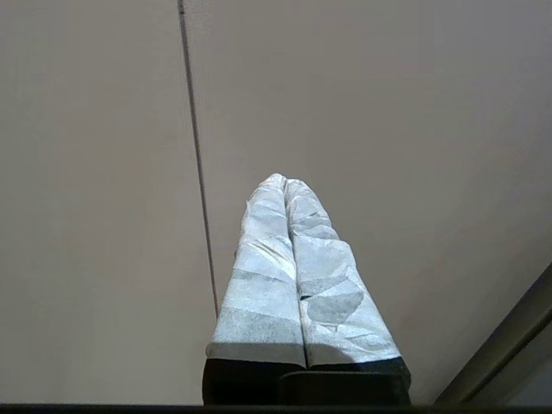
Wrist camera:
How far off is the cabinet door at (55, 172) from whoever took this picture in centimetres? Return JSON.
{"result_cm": 39.8}
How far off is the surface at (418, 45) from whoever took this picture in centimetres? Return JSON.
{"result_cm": 34.8}
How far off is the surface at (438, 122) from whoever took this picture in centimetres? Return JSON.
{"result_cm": 40.5}
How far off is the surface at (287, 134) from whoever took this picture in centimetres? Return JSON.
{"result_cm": 40.1}
